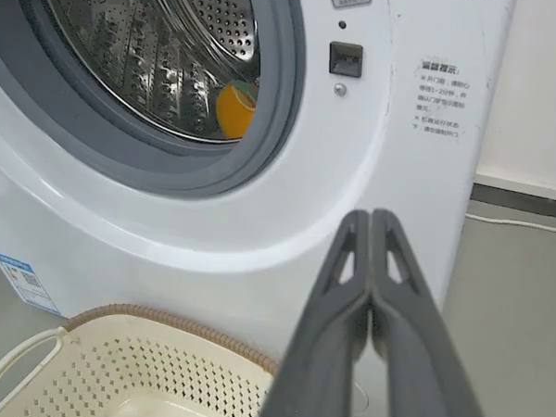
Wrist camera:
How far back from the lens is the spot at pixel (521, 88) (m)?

0.721 meters.

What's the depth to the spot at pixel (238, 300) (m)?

About 0.491 meters.

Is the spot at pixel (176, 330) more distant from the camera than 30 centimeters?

Yes.

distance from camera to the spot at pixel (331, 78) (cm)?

31.1 centimeters.

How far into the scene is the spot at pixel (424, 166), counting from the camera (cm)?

Around 29.5 centimeters.

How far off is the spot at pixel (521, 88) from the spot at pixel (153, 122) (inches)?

About 23.4 inches, straight-line.

